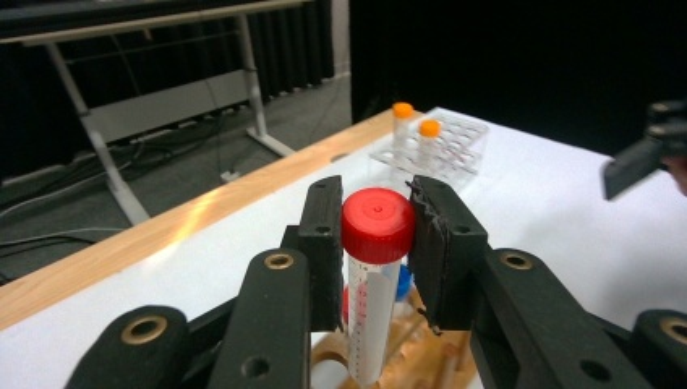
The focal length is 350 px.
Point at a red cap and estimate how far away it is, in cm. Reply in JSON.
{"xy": [378, 221], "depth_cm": 9.1}
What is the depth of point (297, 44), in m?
2.46
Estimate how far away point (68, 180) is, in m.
1.70
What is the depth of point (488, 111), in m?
1.11
